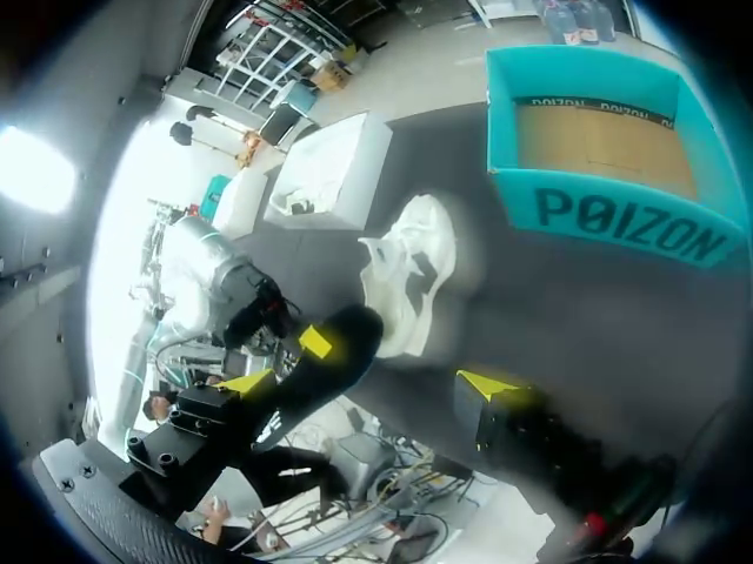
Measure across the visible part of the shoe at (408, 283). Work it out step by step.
True size ≈ 25.8 cm
Edges: (406, 206), (411, 354)
Size in the image = √((411 - 406)² + (354 - 206)²) = 148 px
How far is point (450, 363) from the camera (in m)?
0.374
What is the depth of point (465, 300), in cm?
37.9
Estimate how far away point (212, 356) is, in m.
1.911
